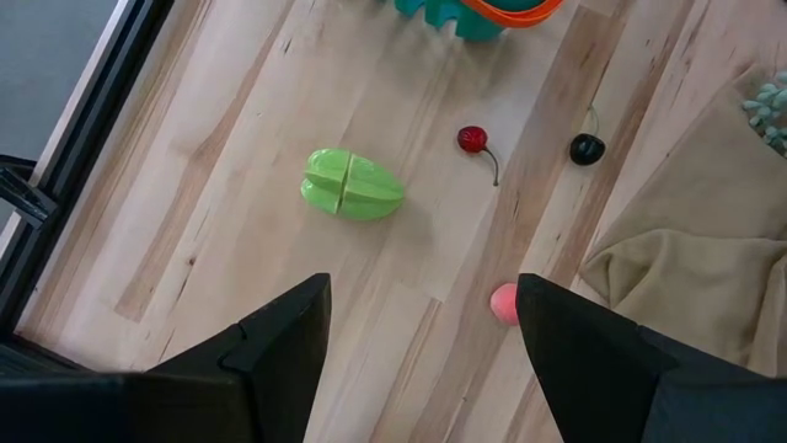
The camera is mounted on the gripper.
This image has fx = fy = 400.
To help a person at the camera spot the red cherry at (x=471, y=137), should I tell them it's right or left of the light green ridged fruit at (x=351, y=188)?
Right.
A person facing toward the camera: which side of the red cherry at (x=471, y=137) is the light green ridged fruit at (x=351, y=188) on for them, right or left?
Right.
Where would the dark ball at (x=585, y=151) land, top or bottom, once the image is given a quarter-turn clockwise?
Bottom.
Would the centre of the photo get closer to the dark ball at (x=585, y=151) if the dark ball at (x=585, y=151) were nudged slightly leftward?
Yes.
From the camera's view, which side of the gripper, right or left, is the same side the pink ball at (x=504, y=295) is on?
Right.
